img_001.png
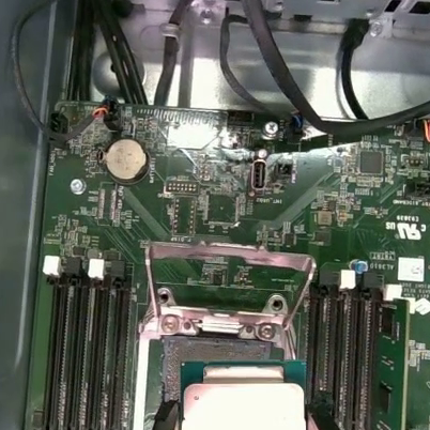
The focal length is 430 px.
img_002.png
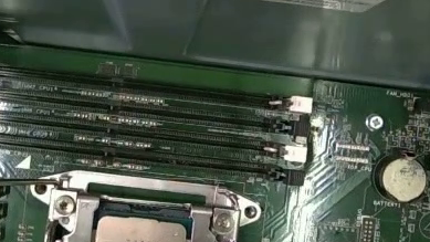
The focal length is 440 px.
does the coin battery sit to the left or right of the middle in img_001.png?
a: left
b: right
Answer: a
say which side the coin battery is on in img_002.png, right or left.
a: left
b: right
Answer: b
